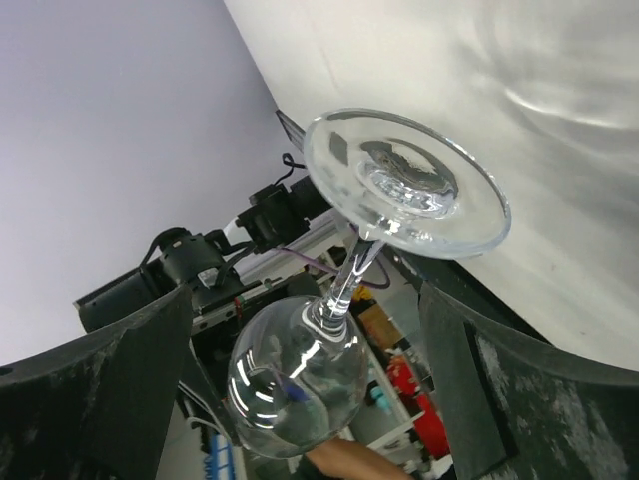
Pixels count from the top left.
point (275, 411) z-depth:
187 mm
point (229, 238) z-depth:
564 mm
point (318, 161) z-depth:
140 mm
point (492, 381) z-depth:
85 mm
